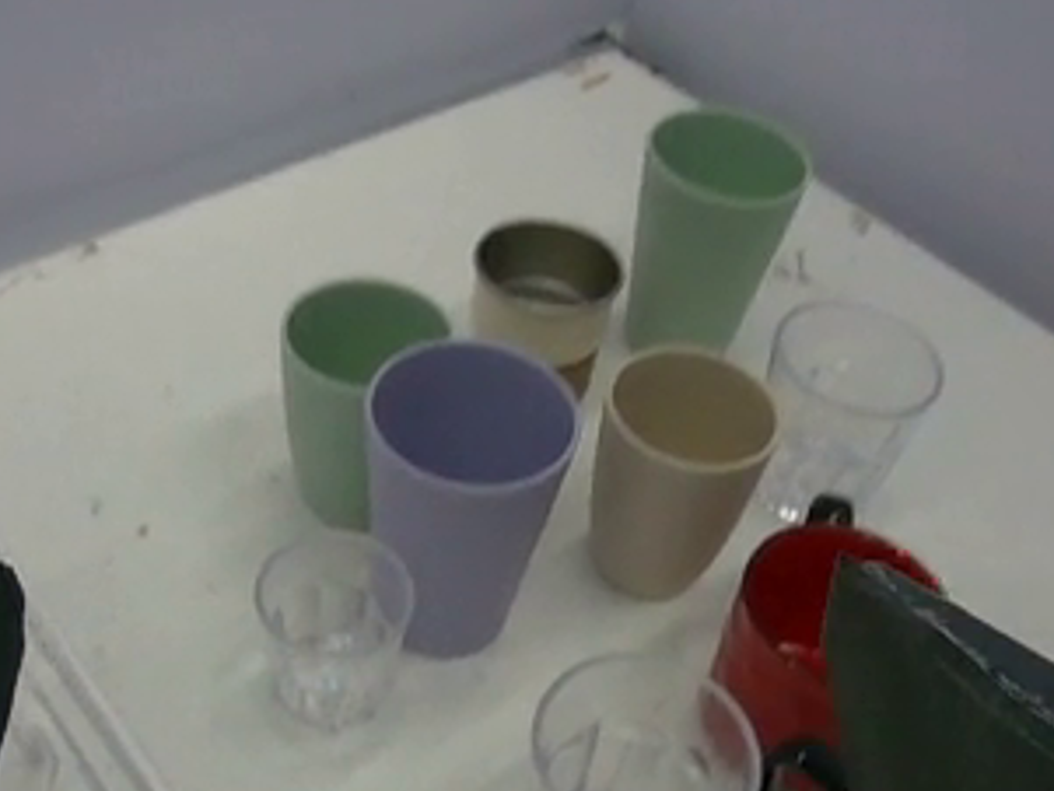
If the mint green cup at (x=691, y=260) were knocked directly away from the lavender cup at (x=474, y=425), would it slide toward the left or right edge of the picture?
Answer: Right
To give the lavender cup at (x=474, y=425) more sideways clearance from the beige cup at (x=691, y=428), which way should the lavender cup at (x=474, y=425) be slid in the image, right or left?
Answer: Left
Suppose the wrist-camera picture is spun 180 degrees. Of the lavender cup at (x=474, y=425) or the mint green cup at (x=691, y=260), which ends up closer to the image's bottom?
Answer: The mint green cup
